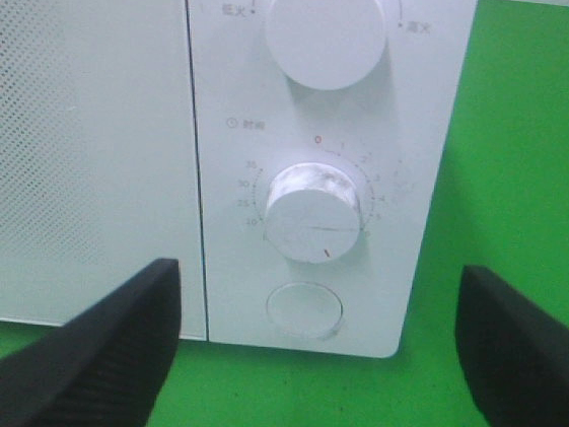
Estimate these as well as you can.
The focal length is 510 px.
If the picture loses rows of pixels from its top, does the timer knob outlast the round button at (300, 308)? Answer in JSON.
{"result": "no"}
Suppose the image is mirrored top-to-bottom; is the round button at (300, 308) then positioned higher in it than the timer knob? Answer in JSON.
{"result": "yes"}
